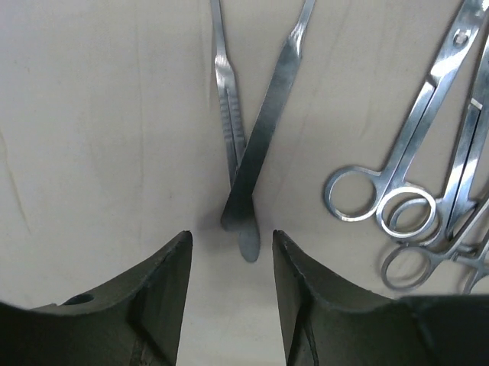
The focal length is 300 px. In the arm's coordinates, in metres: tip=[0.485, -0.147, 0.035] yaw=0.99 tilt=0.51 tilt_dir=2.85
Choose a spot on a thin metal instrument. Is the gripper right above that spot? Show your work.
Thin metal instrument: pixel (237, 213)
Spot straight below the gripper: (237, 222)
Offset right in the picture ≈ 0.000 m
Offset up in the picture ≈ 0.005 m
Picture right, in the arm's axes = (cos(yaw), sin(yaw)) = (cos(0.99), sin(0.99)) = (0.549, 0.836)
Picture up, in the arm's axes = (-sin(yaw), cos(yaw)) = (-0.836, 0.549)
Move = offset right · picture right + offset up · picture up = 0.000 · (0.549, 0.836) + 0.005 · (-0.836, 0.549) = (-0.004, 0.003) m
Target = tip + move = (0.485, -0.147) + (-0.004, 0.003) = (0.481, -0.144) m
Length of the move = √((-0.004)² + 0.003²) = 0.005 m
Lined up (within 0.02 m)? 0.005 < 0.02, so yes
